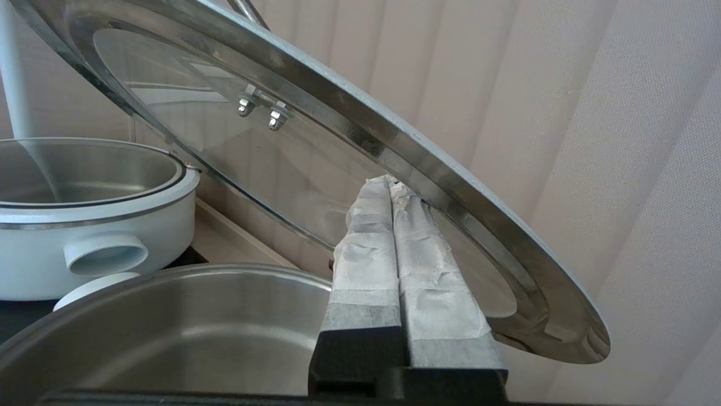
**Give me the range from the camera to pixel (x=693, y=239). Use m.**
~0.259 m

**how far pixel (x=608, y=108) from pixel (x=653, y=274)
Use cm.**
~13.3 cm

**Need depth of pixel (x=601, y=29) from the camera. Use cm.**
~27.1 cm

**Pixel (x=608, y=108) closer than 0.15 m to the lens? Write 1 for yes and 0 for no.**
0

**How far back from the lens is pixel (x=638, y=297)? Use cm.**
~28.5 cm

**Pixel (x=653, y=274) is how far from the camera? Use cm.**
~27.7 cm

